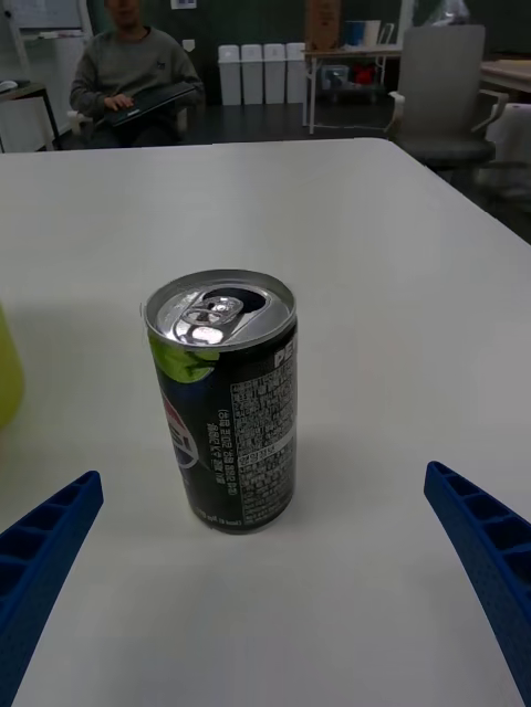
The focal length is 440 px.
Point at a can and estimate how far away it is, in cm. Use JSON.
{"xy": [227, 409], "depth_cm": 14.9}
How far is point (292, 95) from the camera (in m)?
4.68
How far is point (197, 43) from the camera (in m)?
4.41
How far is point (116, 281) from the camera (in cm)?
39.0
